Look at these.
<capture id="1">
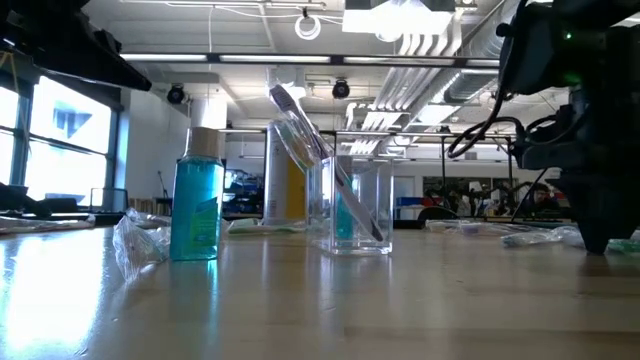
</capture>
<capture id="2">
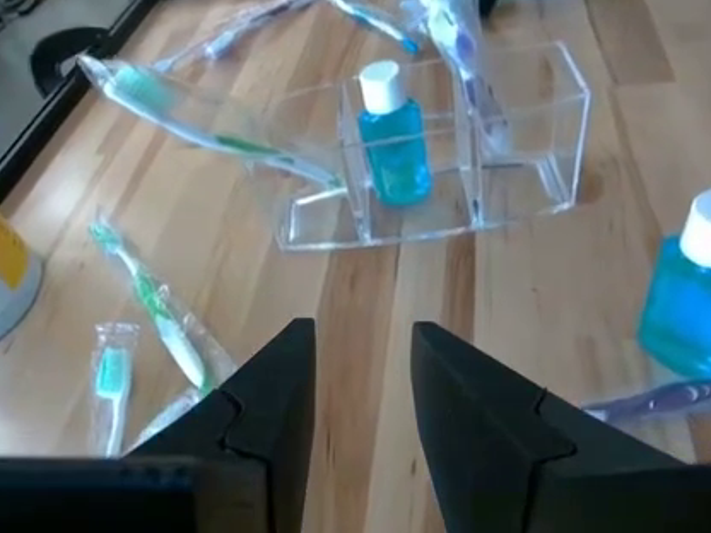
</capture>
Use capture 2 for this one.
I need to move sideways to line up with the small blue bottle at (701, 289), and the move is 14cm right.
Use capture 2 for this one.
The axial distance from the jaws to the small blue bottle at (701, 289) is 10cm.
